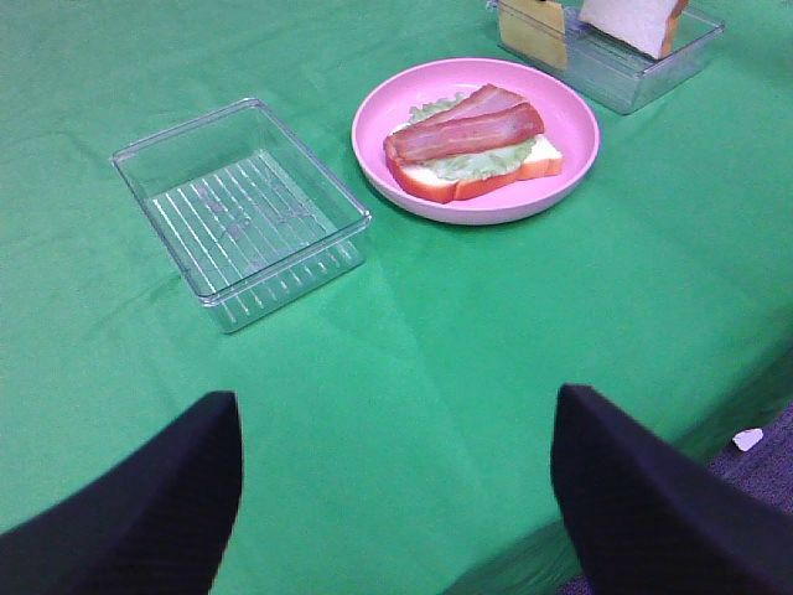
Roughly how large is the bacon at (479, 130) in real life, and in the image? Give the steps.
Physical size ~ 13.5 cm
Edges: (386, 149), (540, 118)
Size in the image = sqrt((540 - 386)**2 + (149 - 118)**2) = 157 px
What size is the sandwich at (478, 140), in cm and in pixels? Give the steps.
Physical size ~ 13.7 cm
Edges: (388, 166), (542, 123)
Size in the image = sqrt((542 - 388)**2 + (166 - 123)**2) = 160 px
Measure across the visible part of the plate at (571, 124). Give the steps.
Physical size ~ 20.7 cm
Edges: (352, 141), (599, 141)
Size in the image = 599 - 352 = 247 px
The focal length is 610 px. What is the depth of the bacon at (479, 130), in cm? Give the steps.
Distance = focal length * physical size / size in the image = 610 * 13.5 / 157 = 52.5 cm
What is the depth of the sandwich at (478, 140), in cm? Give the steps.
Distance = focal length * physical size / size in the image = 610 * 13.7 / 160 = 52.2 cm
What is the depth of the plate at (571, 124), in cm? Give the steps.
Distance = focal length * physical size / size in the image = 610 * 20.7 / 247 = 51.1 cm
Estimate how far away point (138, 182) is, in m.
0.520
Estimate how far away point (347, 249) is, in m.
0.449
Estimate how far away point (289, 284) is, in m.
0.437
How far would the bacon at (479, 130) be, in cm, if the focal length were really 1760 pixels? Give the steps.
Distance = focal length * physical size / size in the image = 1760 * 13.5 / 157 = 151.3 cm
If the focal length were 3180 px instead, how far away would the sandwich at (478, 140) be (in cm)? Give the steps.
Distance = focal length * physical size / size in the image = 3180 * 13.7 / 160 = 272.3 cm
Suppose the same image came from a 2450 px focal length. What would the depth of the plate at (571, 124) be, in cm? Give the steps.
Distance = focal length * physical size / size in the image = 2450 * 20.7 / 247 = 205.3 cm
